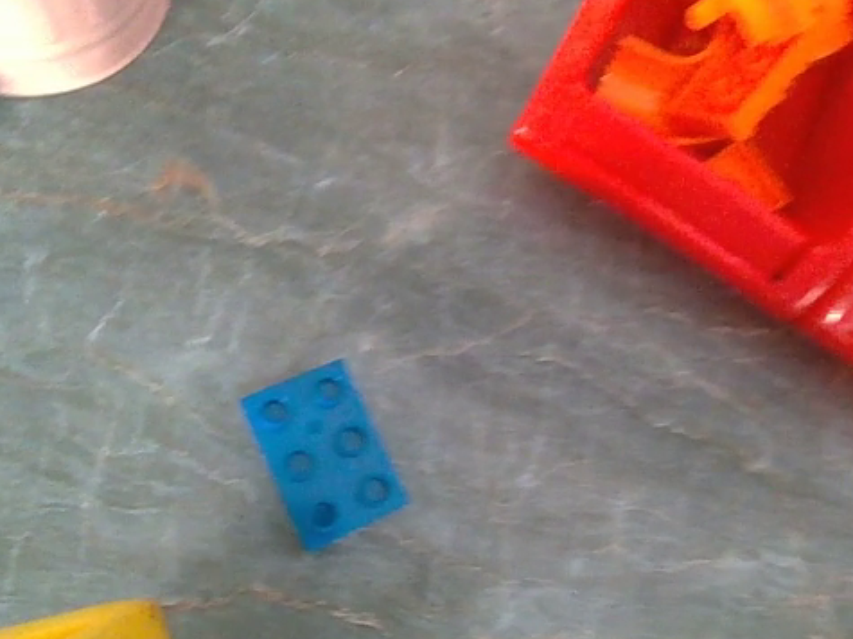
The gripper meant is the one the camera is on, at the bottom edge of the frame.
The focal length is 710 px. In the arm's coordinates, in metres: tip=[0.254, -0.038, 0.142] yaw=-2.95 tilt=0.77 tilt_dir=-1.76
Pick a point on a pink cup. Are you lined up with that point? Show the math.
Pink cup: at (45, 13)
Where the gripper would land if lowered straight down: (369, 590)
Gap right in the image ≈ -0.099 m
Gap up in the image ≈ 0.157 m
Image right, in the arm's axes = (cos(yaw), sin(yaw)) = (cos(-2.95), sin(-2.95)) = (-0.982, -0.190)
Image up, in the arm's axes = (-sin(yaw), cos(yaw)) = (0.190, -0.982)
Move = gap right × image right + gap up × image up = -0.099 × (-0.982, -0.190) + 0.157 × (0.190, -0.982) = (0.127, -0.135) m
New position = tip + move = (0.254, -0.038) + (0.127, -0.135) = (0.381, -0.173) m
Distance to move = √(0.127² + (-0.135)²) = 0.185 m
Lined up (within 0.02 m)? 0.185 ≥ 0.02, so no
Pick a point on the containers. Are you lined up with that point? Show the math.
Containers: at (654, 157)
Where the gripper would land if lowered straight down: (369, 590)
Gap right in the image ≈ 0.081 m
Gap up in the image ≈ 0.135 m
Image right, in the arm's axes = (cos(yaw), sin(yaw)) = (cos(-2.95), sin(-2.95)) = (-0.982, -0.190)
Image up, in the arm's axes = (-sin(yaw), cos(yaw)) = (0.190, -0.982)
Move = gap right × image right + gap up × image up = 0.081 × (-0.982, -0.190) + 0.135 × (0.190, -0.982) = (-0.054, -0.148) m
New position = tip + move = (0.254, -0.038) + (-0.054, -0.148) = (0.200, -0.186) m
Distance to move = √((-0.054)² + (-0.148)²) = 0.158 m
Lined up (within 0.02 m)? 0.158 ≥ 0.02, so no
